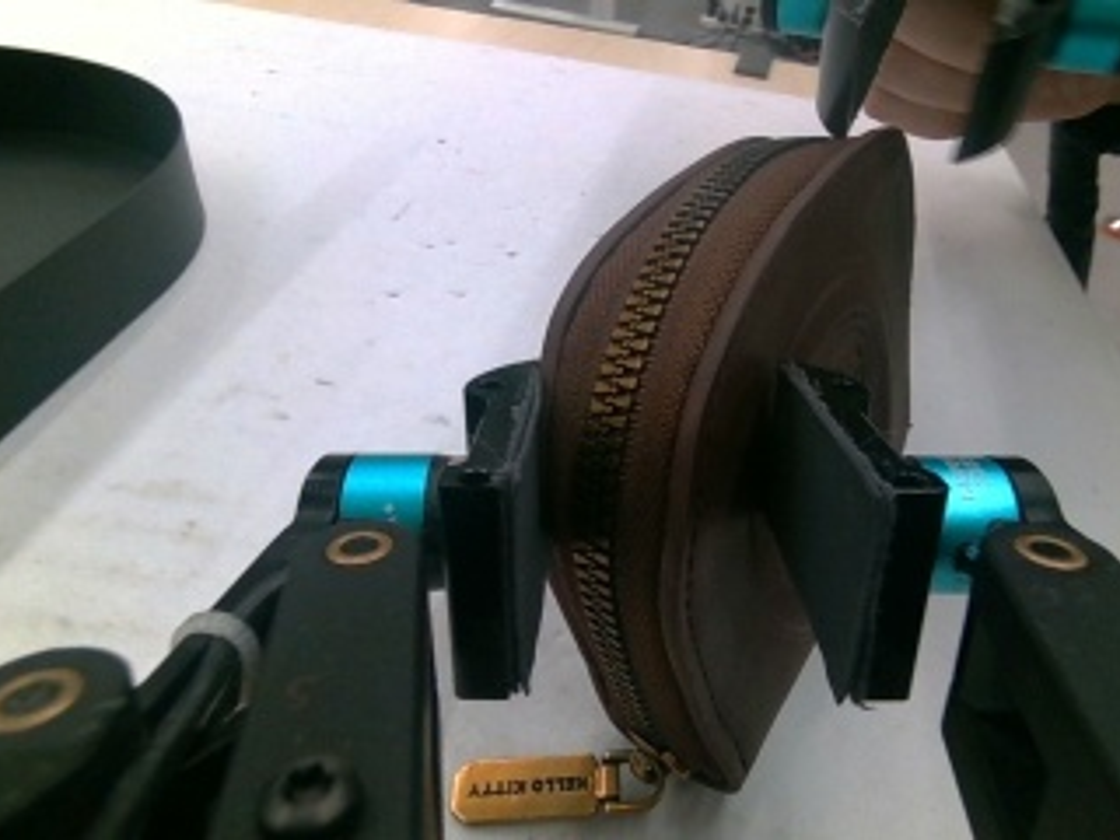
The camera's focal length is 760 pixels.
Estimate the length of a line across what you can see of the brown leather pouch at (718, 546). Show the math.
Real span ≈ 8.9 cm
Opposite edges: (709, 781), (734, 145)
Apparent span = √((734 - 709)² + (781 - 145)²) = 636 px
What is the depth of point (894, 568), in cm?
7.1
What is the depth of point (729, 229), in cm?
9.4
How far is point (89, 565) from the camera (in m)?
0.148
